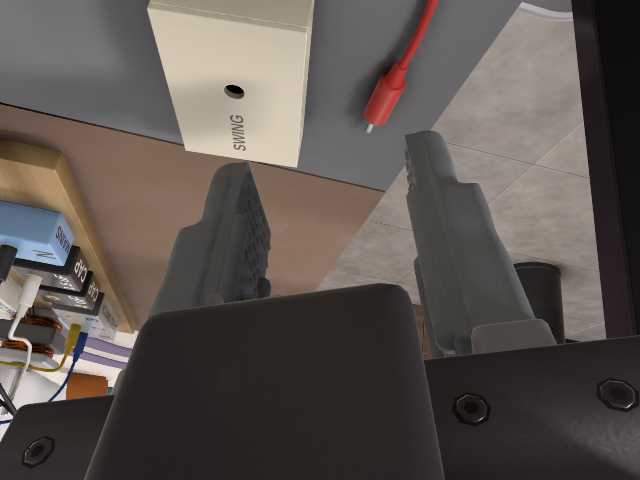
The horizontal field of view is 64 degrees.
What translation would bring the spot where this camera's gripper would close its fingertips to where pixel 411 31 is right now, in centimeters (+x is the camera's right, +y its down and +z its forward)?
(3.4, -7.0, 5.6)

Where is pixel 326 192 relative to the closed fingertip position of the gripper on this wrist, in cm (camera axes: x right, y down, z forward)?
(0.0, -1.5, 18.5)

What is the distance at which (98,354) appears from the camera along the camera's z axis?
1.06 metres

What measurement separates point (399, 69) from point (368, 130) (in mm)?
46

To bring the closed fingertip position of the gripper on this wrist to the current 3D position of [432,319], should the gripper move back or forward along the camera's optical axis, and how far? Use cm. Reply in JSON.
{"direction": "back", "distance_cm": 6.3}

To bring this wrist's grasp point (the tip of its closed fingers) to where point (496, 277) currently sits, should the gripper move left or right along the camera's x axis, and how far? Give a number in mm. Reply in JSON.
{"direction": "right", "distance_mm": 29}

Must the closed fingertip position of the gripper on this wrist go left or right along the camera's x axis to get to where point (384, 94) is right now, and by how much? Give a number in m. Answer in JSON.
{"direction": "right", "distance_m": 0.025}

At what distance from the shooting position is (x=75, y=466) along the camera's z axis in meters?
0.07

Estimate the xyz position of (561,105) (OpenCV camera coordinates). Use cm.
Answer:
(64.1, -35.7, 137.0)

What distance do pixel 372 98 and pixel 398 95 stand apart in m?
0.01

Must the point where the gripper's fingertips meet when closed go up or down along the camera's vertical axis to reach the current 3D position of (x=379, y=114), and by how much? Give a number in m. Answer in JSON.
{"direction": "up", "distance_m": 0.044}

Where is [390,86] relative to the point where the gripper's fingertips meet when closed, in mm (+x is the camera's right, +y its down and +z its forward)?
(28, -53, 74)

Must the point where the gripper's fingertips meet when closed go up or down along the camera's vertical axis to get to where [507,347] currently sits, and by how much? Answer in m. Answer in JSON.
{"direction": "down", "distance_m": 0.033}

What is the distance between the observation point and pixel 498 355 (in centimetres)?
7.2

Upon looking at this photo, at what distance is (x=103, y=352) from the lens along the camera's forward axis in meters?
1.03

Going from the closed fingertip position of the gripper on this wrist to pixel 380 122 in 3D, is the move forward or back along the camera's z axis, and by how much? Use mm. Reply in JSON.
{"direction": "forward", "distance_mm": 94}

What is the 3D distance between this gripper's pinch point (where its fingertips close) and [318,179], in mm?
173

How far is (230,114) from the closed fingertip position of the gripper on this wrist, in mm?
97

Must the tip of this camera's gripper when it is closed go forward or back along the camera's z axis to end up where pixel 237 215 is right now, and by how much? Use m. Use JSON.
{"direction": "back", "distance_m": 0.026}
